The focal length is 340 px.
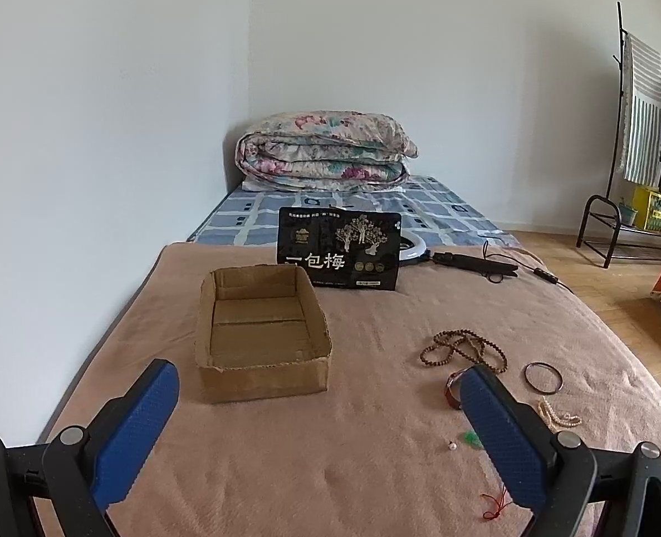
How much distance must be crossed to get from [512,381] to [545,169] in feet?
6.552

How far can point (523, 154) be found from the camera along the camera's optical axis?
5.983 feet

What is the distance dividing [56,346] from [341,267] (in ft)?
1.699

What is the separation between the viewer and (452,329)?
55.9 cm

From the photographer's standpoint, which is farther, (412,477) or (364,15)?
(364,15)

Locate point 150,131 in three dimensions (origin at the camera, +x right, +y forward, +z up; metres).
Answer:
(-0.391, 0.637, 0.302)

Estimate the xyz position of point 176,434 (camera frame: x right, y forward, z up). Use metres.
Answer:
(-0.181, 0.345, -0.199)

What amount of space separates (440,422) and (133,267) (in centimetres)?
61.1

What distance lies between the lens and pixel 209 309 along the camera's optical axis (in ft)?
1.752

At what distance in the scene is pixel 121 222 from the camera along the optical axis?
1.828ft

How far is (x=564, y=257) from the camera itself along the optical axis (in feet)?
5.600

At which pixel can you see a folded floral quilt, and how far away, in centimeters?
(326, 153), 133.7 centimeters

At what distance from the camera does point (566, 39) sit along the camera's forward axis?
1.454m

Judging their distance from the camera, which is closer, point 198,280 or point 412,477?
point 412,477

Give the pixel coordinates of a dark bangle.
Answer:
[543,377]

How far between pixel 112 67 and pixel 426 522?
0.793 meters

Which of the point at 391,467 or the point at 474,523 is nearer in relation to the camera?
the point at 474,523

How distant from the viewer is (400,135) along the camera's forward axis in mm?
1288

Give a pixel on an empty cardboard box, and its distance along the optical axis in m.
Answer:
(262, 339), 0.512 m

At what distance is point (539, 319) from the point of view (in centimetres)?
58.3
